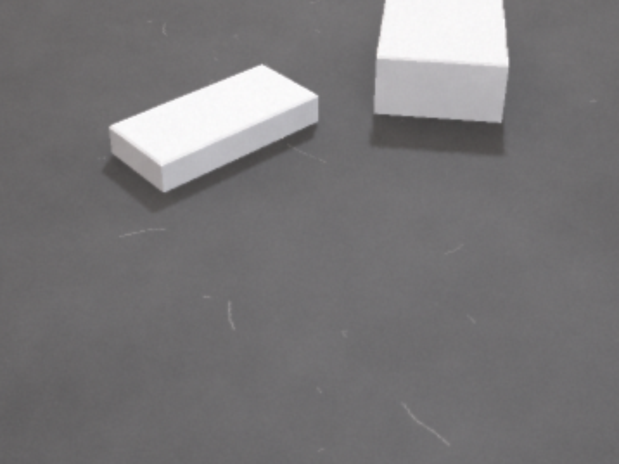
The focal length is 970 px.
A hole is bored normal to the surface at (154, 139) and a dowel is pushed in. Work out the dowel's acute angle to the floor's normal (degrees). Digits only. 0
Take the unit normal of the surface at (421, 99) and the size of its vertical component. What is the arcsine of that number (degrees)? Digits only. 0
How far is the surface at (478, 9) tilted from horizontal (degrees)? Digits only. 0
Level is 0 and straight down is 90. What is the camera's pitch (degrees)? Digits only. 38
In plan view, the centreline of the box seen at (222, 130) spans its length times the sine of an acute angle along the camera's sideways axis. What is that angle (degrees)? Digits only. 48
